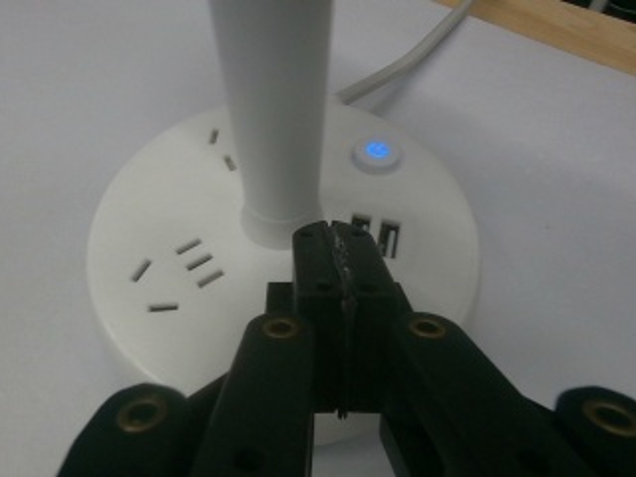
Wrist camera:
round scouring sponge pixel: No round scouring sponge in view
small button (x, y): x=376, y=152
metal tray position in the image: Can't see any metal tray
